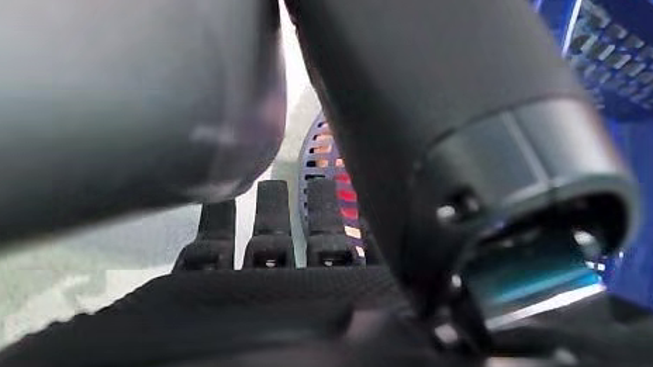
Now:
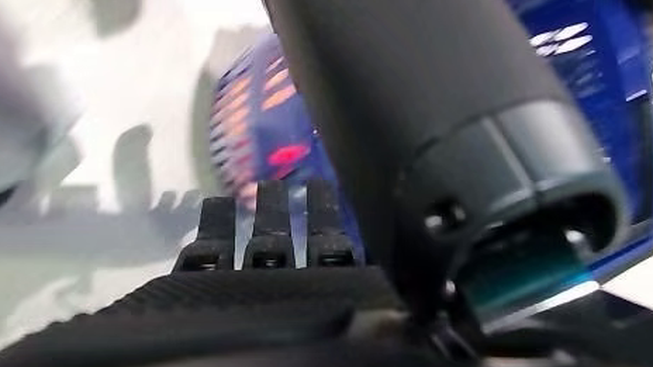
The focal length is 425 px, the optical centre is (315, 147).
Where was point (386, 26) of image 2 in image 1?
moved
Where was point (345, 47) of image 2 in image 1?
on the gripper
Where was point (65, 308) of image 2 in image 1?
hidden
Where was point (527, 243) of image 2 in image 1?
on the gripper
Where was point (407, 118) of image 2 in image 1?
on the gripper
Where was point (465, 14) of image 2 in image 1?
on the gripper
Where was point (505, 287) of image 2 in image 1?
on the gripper
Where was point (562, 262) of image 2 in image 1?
on the gripper
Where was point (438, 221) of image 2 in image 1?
on the gripper
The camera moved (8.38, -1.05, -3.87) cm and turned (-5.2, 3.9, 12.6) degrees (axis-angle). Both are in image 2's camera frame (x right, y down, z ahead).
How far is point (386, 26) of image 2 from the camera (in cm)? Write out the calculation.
Same point in image 1: it moved, so can't triangulate
Depth by eye ≈ 6.2 cm
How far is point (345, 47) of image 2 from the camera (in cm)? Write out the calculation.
Same point in image 1: it moves with the camera, so can't triangulate
Depth by eye ≈ 6.4 cm
